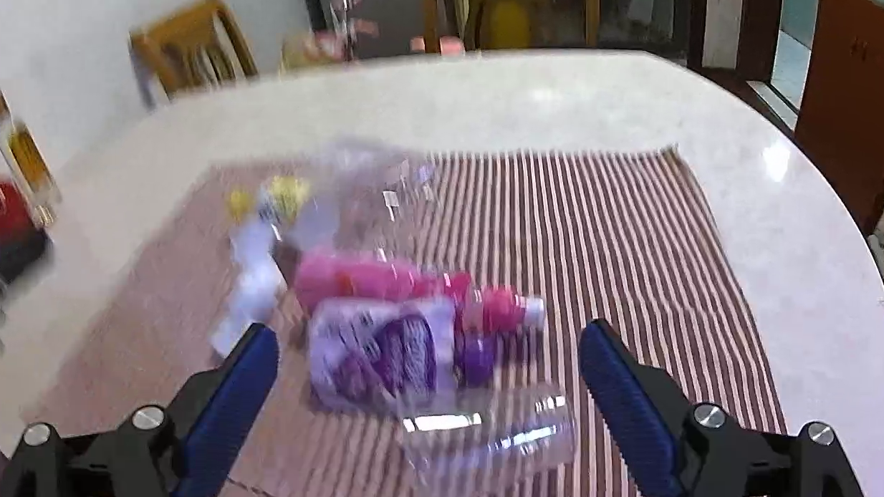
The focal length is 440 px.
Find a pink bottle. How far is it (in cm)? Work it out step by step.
Position in the image: (327, 273)
Opposite edges: (294, 277), (544, 310)
Size in pixels = sqrt((544 - 294)**2 + (310 - 277)**2) = 252 px
Actual size ~ 18.1 cm
Depth = focal length * actual size / size in pixels = 440 * 18.1 / 252 = 31.6 cm
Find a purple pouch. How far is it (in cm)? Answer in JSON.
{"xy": [375, 354], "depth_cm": 27.4}
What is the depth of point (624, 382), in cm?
8.6
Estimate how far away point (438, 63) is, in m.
0.775
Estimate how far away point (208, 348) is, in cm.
32.9
